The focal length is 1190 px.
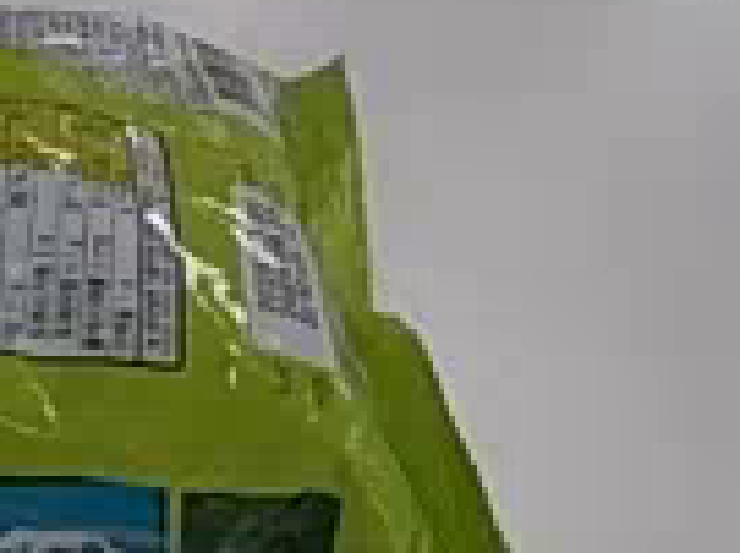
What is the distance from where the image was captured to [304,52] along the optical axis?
0.398 meters

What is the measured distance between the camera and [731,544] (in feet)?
1.057

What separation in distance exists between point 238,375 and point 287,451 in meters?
0.016

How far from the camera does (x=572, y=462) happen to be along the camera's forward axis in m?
0.318

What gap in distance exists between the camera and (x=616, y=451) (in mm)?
327

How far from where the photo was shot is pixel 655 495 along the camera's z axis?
0.323 metres

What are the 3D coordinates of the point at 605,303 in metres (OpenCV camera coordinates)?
(0.066, 0.007, 0.370)

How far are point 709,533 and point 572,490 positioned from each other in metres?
0.038

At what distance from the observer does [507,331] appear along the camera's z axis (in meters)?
0.342

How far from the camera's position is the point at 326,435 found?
215 millimetres

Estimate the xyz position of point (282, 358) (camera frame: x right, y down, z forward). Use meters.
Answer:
(-0.017, 0.015, 0.217)

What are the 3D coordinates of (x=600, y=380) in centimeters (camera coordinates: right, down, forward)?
(6.0, 2.8, 34.5)

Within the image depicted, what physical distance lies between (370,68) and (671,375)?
0.449ft

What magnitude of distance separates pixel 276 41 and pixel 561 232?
11.0cm

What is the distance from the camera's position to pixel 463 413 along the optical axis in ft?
1.025

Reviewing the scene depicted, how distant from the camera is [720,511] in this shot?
32.9cm
